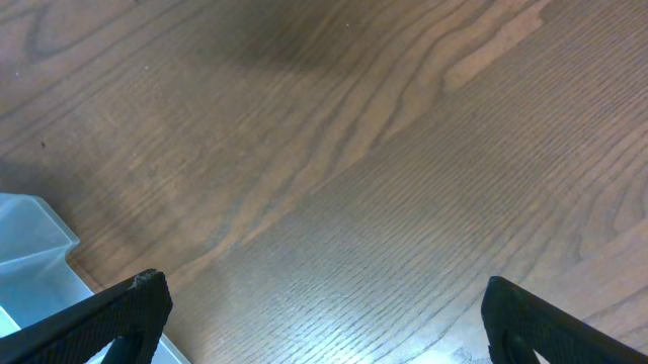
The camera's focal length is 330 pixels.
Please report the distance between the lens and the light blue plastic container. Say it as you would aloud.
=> two hundred seventy millimetres
